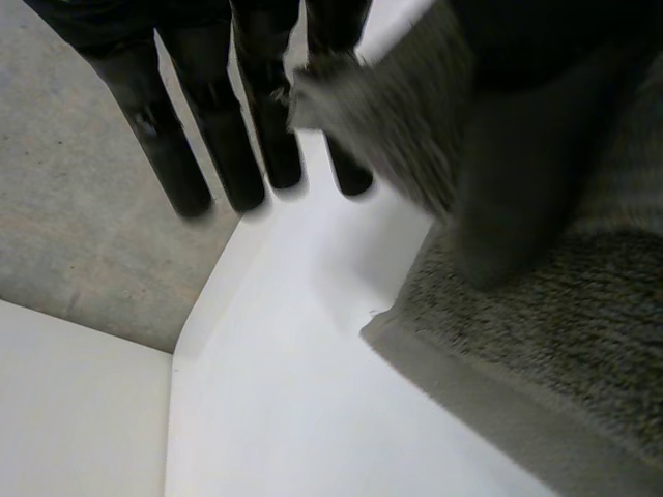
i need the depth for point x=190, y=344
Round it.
Approximately 48 centimetres

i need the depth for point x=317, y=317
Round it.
Approximately 24 centimetres

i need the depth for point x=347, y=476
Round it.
Approximately 16 centimetres

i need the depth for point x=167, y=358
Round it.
Approximately 54 centimetres

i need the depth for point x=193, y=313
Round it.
Approximately 54 centimetres

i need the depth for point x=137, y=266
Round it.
Approximately 52 centimetres

